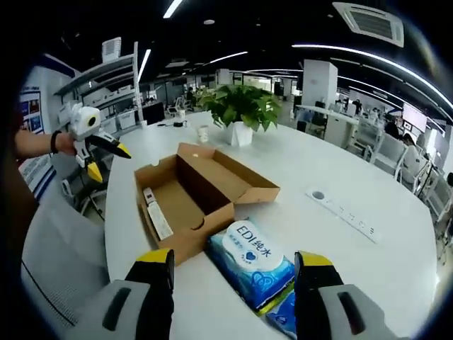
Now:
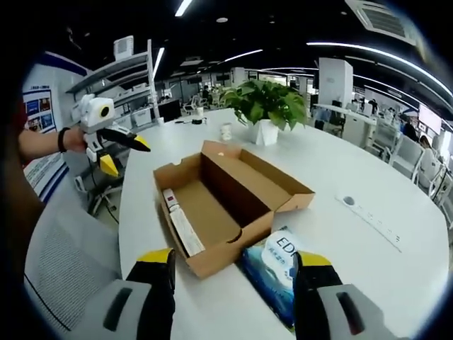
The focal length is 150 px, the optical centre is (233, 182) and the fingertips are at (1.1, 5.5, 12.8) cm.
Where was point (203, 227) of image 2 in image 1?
[174, 218]
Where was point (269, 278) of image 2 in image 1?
[229, 260]
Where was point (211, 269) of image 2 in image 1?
[181, 254]
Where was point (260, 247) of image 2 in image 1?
[222, 235]
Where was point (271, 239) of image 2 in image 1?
[232, 227]
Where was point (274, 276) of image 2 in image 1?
[233, 259]
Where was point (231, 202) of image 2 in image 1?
[201, 198]
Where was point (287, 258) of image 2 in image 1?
[244, 243]
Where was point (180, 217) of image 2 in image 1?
[156, 211]
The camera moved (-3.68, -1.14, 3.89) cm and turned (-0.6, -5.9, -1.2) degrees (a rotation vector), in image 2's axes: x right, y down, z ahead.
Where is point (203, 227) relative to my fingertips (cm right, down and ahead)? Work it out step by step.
In image 1: (174, 218)
Lens distortion: too large to triangulate
Estimated depth ~ 31.6 cm
Right of the camera ~ -6.8 cm
Down from the camera ~ 9.9 cm
Offset = (right, down, depth) - fingertips = (-6.8, 9.9, 31.6) - (1.1, 5.5, 12.8) = (-7.9, 4.4, 18.8) cm
If I closed now, would that point be between the fingertips? no
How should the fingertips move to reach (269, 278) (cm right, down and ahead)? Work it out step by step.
In image 1: (229, 260)
Lens distortion: too large to triangulate
Estimated depth ~ 17.3 cm
Right of the camera ~ 4.9 cm
Down from the camera ~ 13.3 cm
Offset = (right, down, depth) - fingertips = (4.9, 13.3, 17.3) - (1.1, 5.5, 12.8) = (3.8, 7.8, 4.5) cm
If I closed now, would that point be between the fingertips? no
